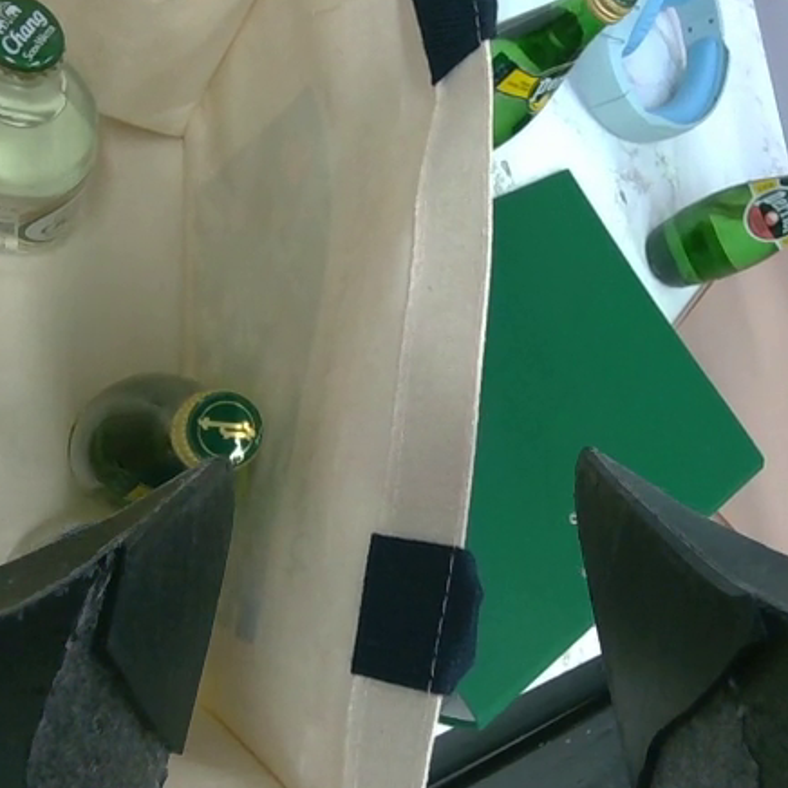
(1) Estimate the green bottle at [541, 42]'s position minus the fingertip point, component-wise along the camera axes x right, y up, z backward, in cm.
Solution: (7.6, 21.1, -24.8)
